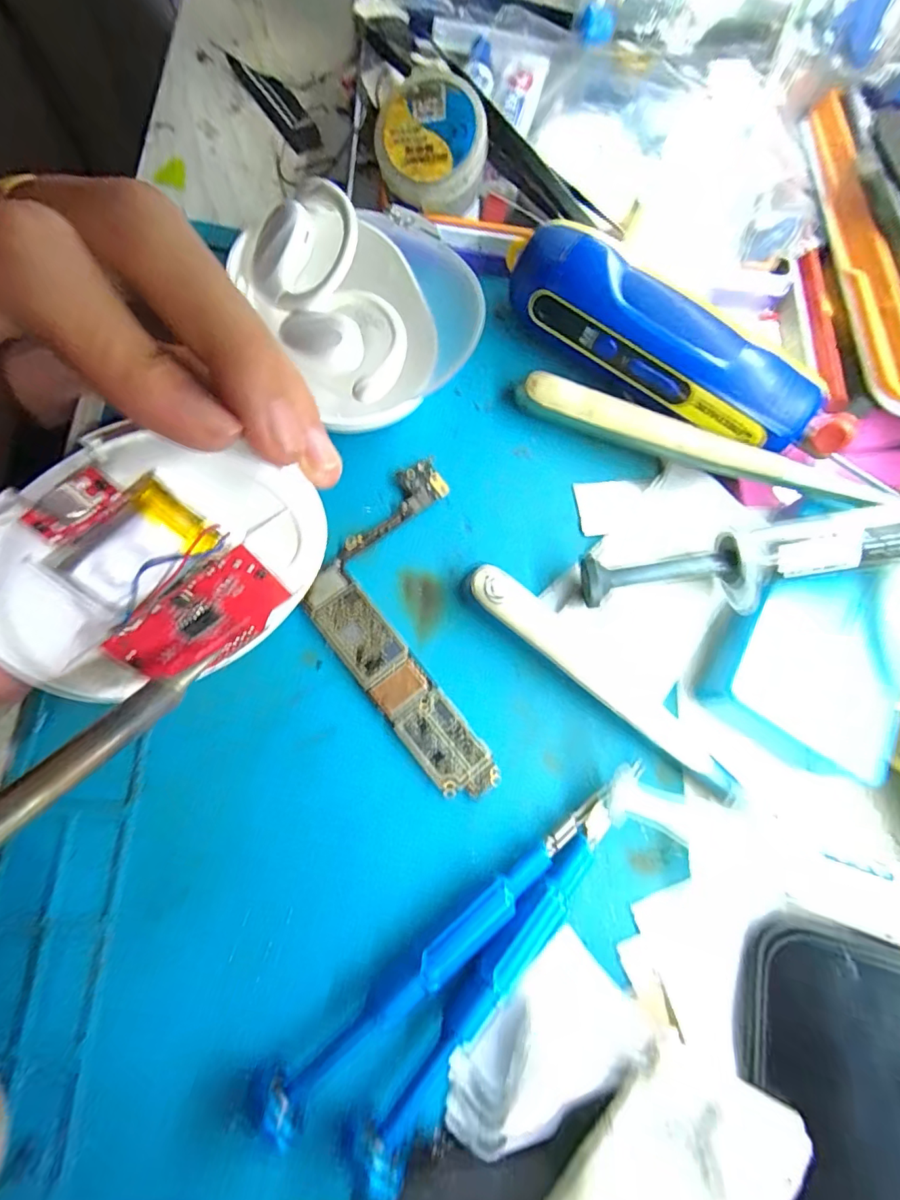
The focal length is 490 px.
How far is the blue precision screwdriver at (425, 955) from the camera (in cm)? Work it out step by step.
Edges: (261, 1128), (607, 783)
Physical size parallel to the image plane: about 13.2 cm
Size in the image = sqrt((607 - 261)^2 + (1128 - 783)^2) = 489 px
Depth = focal length * physical size / size in the image = 490 * 13.2 / 489 = 13.2 cm
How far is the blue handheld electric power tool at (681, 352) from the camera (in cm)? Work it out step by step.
Edges: (517, 251), (830, 453)
Physical size parallel to the image plane: about 12.8 cm
Size in the image = sqrt((830 - 517)^2 + (453 - 251)^2) = 373 px
Depth = focal length * physical size / size in the image = 490 * 12.8 / 373 = 16.8 cm
